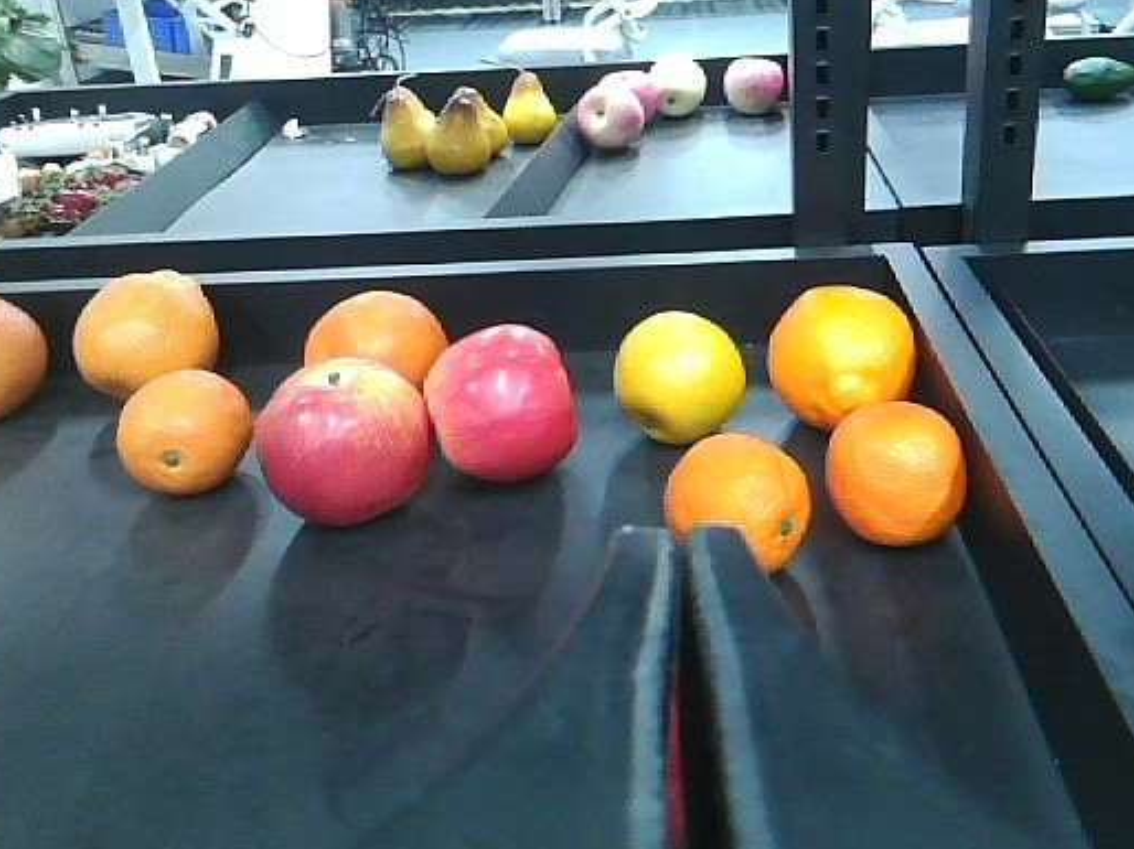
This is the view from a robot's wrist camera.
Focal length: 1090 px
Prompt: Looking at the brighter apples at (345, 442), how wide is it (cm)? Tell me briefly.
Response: The brighter apples at (345, 442) measures 9.1 centimeters across.

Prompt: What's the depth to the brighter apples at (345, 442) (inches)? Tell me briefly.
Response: The camera sees the brighter apples at (345, 442) at a depth of 23.2 inches.

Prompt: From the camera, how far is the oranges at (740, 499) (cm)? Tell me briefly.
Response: The oranges at (740, 499) sits 53.0 centimeters from the camera.

